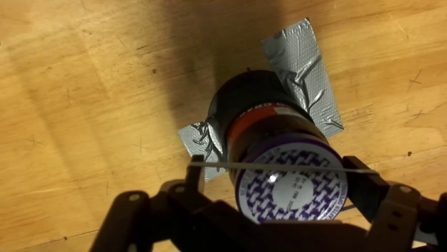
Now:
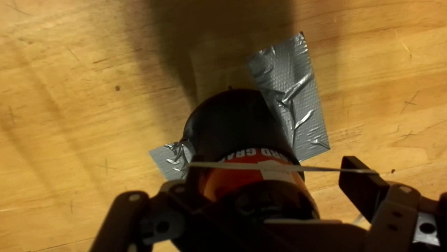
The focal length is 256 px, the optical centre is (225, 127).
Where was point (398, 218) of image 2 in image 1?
on the gripper
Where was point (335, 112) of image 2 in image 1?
[344, 92]
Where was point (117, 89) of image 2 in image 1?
[154, 71]
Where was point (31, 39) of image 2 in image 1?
[91, 30]
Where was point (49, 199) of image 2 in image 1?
[88, 179]
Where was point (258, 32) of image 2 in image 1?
[271, 19]
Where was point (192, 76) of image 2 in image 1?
[216, 59]
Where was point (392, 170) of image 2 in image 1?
[409, 153]
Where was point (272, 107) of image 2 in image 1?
[286, 86]
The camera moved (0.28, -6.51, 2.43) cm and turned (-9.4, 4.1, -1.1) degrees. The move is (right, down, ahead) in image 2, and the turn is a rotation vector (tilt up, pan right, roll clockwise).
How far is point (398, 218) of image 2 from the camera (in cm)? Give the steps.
In image 1: it moves with the camera, so can't triangulate
Estimated depth ≈ 9.0 cm
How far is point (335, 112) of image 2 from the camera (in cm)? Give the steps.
In image 1: (344, 92)
Lens distortion: small
With the camera's turn undone = (344, 92) rotated by (9.4, -4.1, 1.1) degrees = (327, 52)
Disparity in y = 52 - 112 = -60 px
Pixels from centre = 52 - 127 = -75 px
Depth = (focal length * move down - pixels from centre * move ahead) / disparity = (256 * (-6.51) - (-75) * 2.43) / (-60) = (-1666.56 - (-182.25)) / (-60) = -1484.31 / (-60) = 24.7 cm
